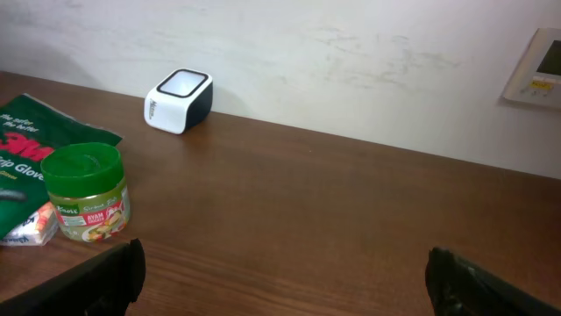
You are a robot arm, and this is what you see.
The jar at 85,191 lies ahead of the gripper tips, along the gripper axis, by 15 centimeters.
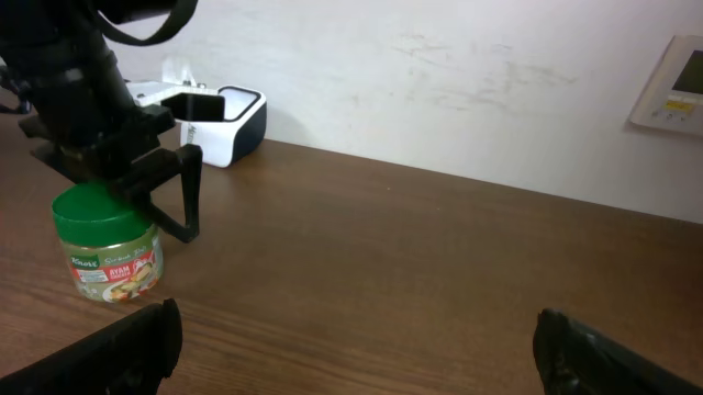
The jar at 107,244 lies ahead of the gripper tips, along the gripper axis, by 15 centimeters.
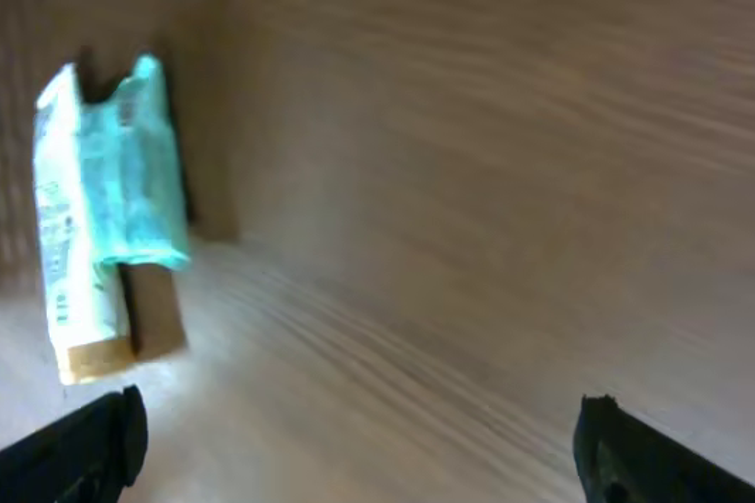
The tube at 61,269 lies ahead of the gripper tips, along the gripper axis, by 20 centimeters.
